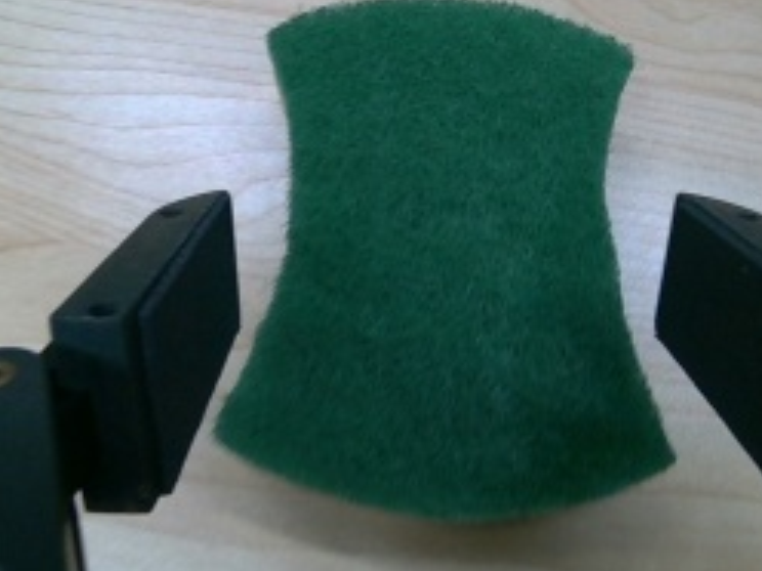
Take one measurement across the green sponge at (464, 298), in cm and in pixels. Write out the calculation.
True span ≈ 10.2 cm
Edge pixels: (434, 517), (505, 3)
Span in pixels = √((505 - 434)² + (517 - 3)²) = 519 px
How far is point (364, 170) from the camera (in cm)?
12.6
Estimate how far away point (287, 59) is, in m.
0.14
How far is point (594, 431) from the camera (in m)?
0.11
